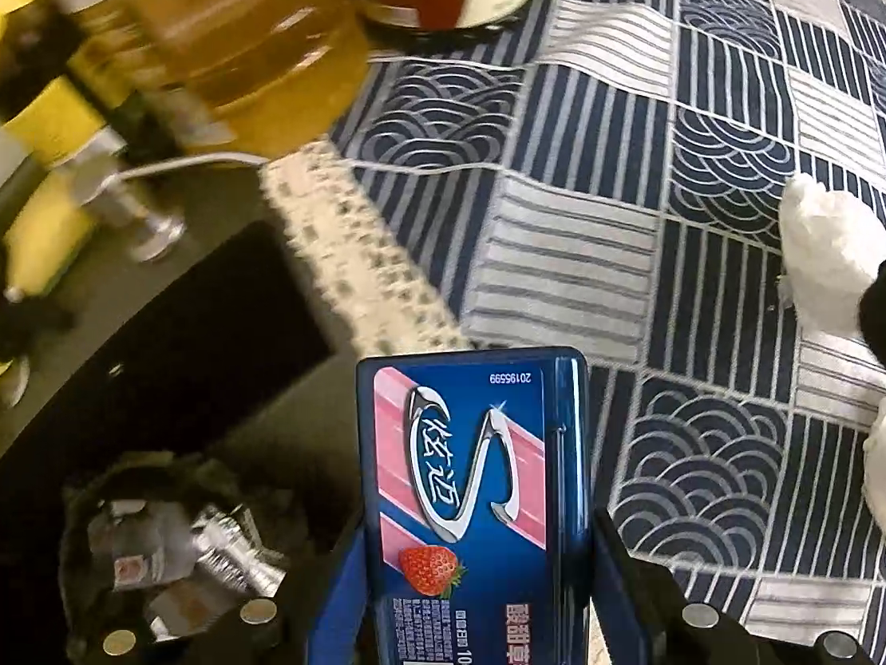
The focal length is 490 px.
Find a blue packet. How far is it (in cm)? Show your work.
Pixel: (474, 456)
Edge pixels: (366, 538), (589, 530)
Size in the image = sqrt((589 - 366)**2 + (538 - 530)**2) = 223 px
Real size ~ 4.7 cm
Distance from the camera = focal length * real size / size in the image = 490 * 4.7 / 223 = 10.3 cm
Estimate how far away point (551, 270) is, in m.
0.182
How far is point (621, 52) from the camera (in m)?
0.195
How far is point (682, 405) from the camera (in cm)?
17.4
